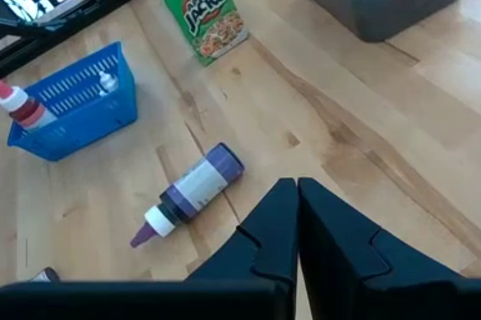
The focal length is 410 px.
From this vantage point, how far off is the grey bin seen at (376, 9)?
about 40 centimeters

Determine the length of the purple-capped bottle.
about 12 centimeters

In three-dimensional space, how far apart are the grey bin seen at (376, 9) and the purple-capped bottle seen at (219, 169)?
about 22 centimeters

